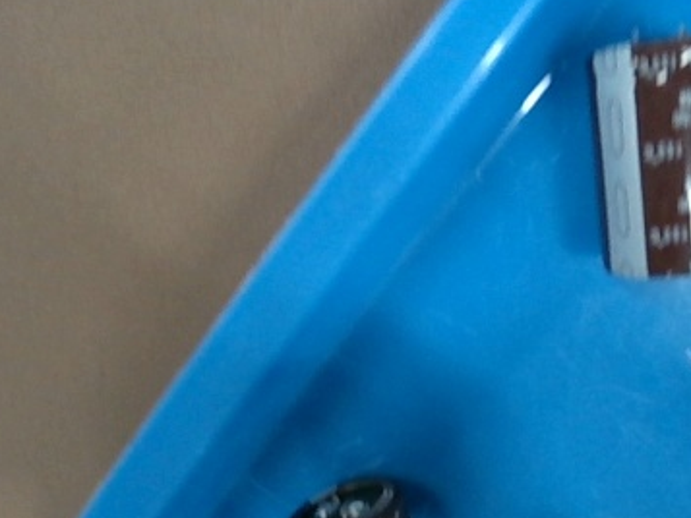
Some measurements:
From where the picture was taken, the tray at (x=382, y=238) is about 0.157 m away.
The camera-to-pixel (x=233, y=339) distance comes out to 0.155 m.
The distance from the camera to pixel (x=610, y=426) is 0.177 m.
